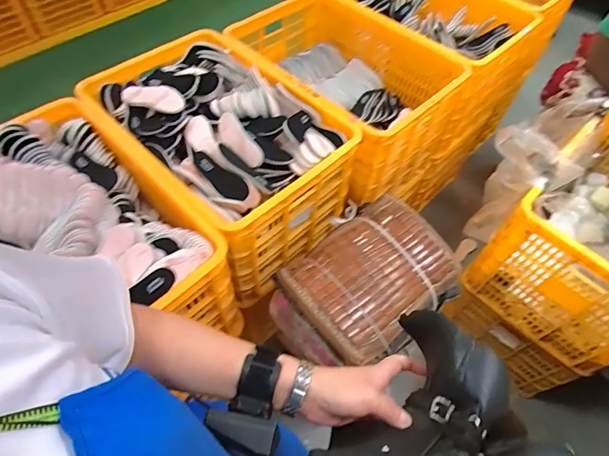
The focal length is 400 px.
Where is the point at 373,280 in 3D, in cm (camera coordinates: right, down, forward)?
(14.7, 11.1, 85.3)

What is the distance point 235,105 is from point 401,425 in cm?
79.0

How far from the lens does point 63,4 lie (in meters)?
2.125

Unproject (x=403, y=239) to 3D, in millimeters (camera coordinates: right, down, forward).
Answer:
(223, 27, 904)

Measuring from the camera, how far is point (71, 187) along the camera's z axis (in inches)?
29.92

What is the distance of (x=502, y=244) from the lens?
1031 millimetres

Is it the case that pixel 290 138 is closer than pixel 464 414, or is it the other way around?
pixel 464 414

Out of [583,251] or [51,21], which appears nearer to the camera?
[583,251]

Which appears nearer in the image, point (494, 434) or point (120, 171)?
point (494, 434)

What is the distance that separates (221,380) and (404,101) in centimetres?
116.9

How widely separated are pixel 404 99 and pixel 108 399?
4.247 ft

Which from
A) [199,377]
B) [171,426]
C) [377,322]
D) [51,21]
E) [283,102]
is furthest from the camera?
[51,21]

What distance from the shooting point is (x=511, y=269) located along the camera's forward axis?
42.13 inches

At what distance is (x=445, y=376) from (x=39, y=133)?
0.977 meters

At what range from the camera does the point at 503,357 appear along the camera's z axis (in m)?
1.274

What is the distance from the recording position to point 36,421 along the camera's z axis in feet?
0.590

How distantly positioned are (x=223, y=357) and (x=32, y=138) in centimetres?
77.0

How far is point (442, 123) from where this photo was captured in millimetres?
1216

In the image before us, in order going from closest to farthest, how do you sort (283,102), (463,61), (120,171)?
1. (120,171)
2. (283,102)
3. (463,61)

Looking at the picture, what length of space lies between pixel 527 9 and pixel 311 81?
779 millimetres

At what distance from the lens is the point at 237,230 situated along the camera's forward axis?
0.777 meters

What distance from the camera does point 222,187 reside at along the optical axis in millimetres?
858

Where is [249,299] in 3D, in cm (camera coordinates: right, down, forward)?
(-14.7, 19.3, 108.0)
